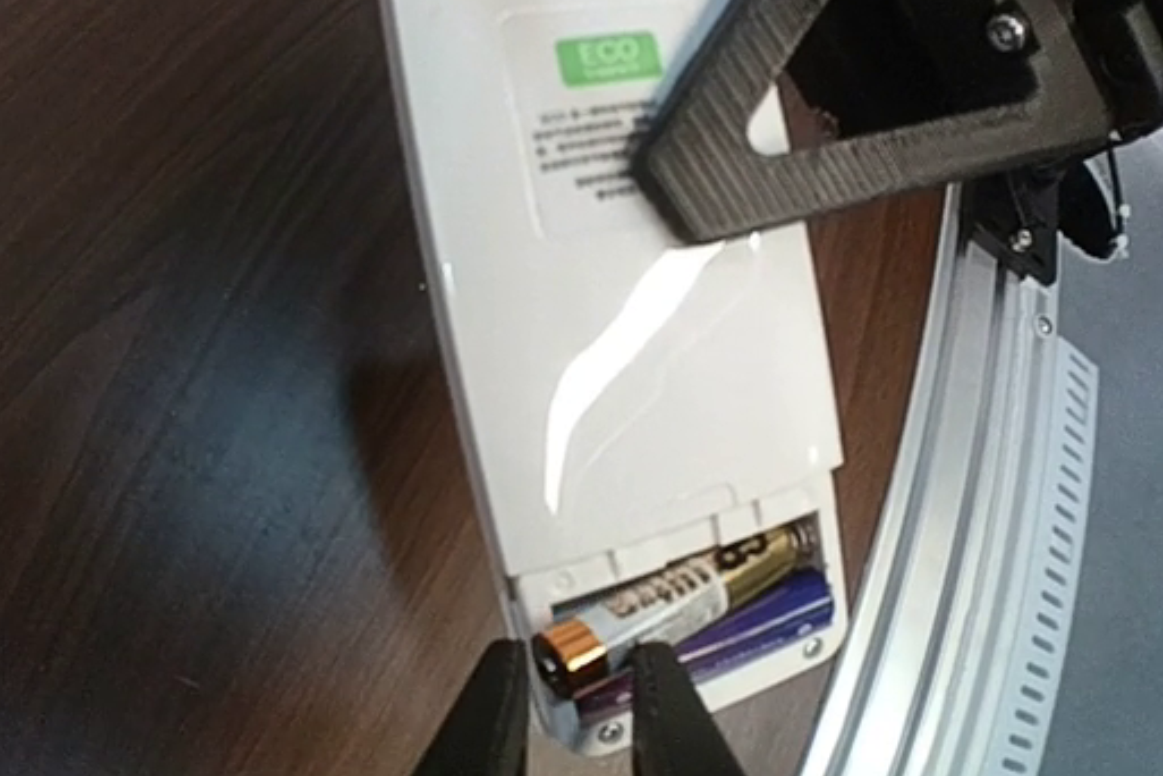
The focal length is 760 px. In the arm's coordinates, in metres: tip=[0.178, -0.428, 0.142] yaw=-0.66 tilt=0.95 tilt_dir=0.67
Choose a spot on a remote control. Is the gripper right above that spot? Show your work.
Remote control: pixel (610, 323)
Spot straight below the gripper: (581, 673)
Offset right in the image ≈ -0.002 m
Offset up in the image ≈ 0.044 m
Image right, in the arm's axes = (cos(yaw), sin(yaw)) = (cos(-0.66), sin(-0.66)) = (0.790, -0.613)
Image up, in the arm's axes = (-sin(yaw), cos(yaw)) = (0.613, 0.790)
Move = offset right × image right + offset up × image up = -0.002 × (0.790, -0.613) + 0.044 × (0.613, 0.790) = (0.025, 0.036) m
Goal = tip + move = (0.178, -0.428) + (0.025, 0.036) = (0.203, -0.392) m
Distance to move = √(0.025² + 0.036²) = 0.044 m
Lined up (within 0.02 m)? 0.044 ≥ 0.02, so no
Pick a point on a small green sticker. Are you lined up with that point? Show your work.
Small green sticker: pixel (606, 57)
Spot straight below the gripper: (581, 673)
Offset right in the image ≈ -0.008 m, after correcting for the viewing angle (in raw pixels, the point is right of the landing spot)
Offset up in the image ≈ 0.074 m
Image right, in the arm's axes = (cos(yaw), sin(yaw)) = (cos(-0.66), sin(-0.66)) = (0.790, -0.613)
Image up, in the arm's axes = (-sin(yaw), cos(yaw)) = (0.613, 0.790)
Move = offset right × image right + offset up × image up = -0.008 × (0.790, -0.613) + 0.074 × (0.613, 0.790) = (0.039, 0.063) m
Goal = tip + move = (0.178, -0.428) + (0.039, 0.063) = (0.217, -0.365) m
Distance to move = √(0.039² + 0.063²) = 0.074 m
Lined up (within 0.02 m)? 0.074 ≥ 0.02, so no
